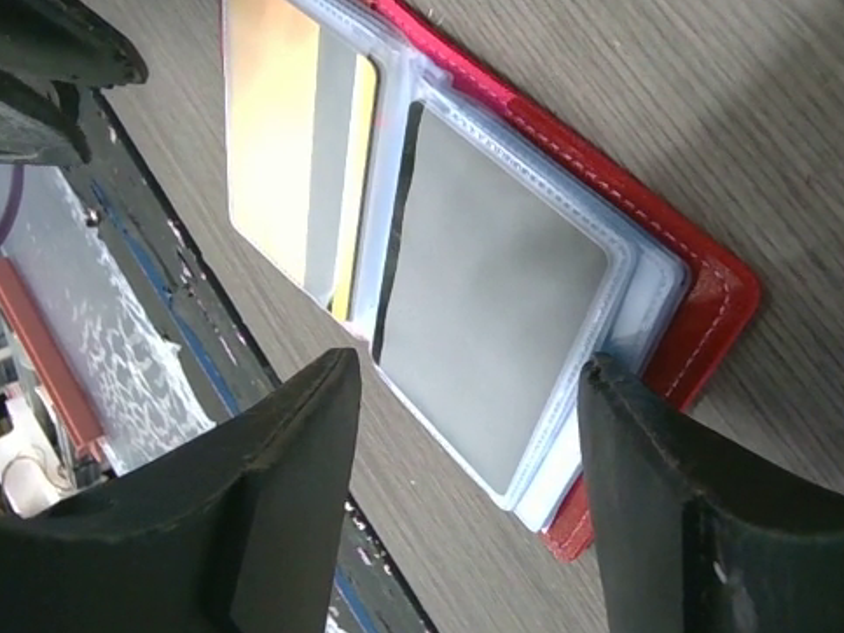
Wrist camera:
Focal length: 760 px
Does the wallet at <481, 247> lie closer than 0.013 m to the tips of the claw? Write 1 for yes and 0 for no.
0

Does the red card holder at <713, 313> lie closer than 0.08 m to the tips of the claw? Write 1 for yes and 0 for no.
1

